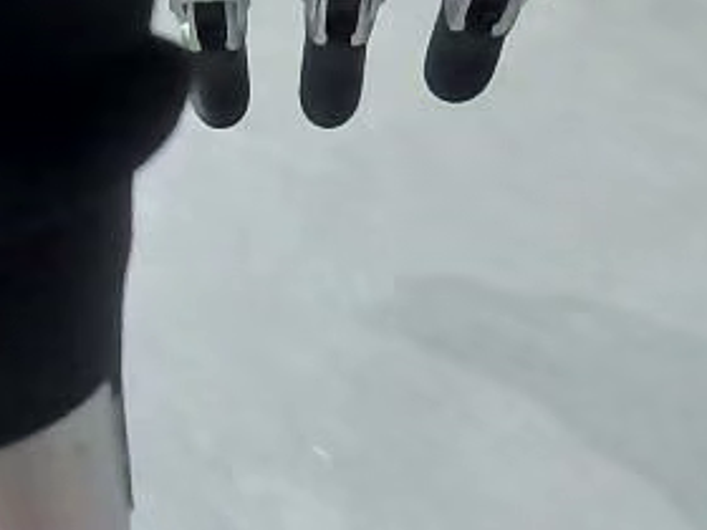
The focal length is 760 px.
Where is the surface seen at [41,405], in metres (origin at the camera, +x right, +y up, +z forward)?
(-0.026, -0.012, 0.061)

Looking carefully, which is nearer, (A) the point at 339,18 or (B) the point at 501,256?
(A) the point at 339,18

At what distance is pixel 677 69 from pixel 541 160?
61 mm

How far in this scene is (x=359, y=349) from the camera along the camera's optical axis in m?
0.227

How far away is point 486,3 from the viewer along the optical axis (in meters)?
0.159

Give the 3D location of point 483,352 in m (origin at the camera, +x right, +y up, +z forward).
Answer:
(0.037, -0.026, 0.235)

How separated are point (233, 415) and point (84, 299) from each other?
0.156 metres

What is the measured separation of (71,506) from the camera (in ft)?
0.221

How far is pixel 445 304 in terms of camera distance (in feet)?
0.778

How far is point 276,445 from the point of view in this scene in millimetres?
211

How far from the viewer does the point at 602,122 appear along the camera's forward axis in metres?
0.270

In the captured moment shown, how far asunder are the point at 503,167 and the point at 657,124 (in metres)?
0.055

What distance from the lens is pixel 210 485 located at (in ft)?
0.667

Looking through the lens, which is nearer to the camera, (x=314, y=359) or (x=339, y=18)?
(x=339, y=18)

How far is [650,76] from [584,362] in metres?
0.104

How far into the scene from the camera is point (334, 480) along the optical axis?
8.34 inches

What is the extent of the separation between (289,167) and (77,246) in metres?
0.187

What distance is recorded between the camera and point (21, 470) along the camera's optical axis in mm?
62

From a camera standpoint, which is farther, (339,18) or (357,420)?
(357,420)

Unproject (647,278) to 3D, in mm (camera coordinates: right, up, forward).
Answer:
(88, -5, 254)

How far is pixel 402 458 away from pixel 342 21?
0.121 m
